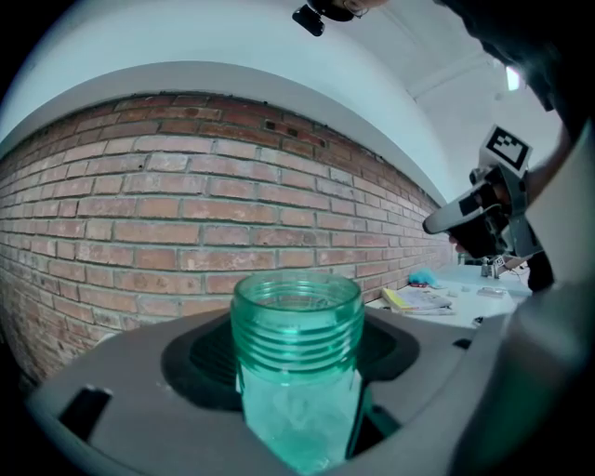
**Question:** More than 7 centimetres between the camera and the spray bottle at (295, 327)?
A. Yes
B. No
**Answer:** B. No

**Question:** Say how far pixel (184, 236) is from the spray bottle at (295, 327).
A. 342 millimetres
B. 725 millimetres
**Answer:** A. 342 millimetres

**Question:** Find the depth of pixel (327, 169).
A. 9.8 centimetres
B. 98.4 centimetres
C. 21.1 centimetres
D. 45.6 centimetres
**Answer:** D. 45.6 centimetres

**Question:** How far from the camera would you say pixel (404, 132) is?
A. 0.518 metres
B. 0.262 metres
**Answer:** A. 0.518 metres

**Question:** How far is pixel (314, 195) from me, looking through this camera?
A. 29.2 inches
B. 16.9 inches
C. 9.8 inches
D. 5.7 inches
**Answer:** B. 16.9 inches

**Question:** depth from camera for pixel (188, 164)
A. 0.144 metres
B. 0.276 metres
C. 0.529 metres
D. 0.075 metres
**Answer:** B. 0.276 metres

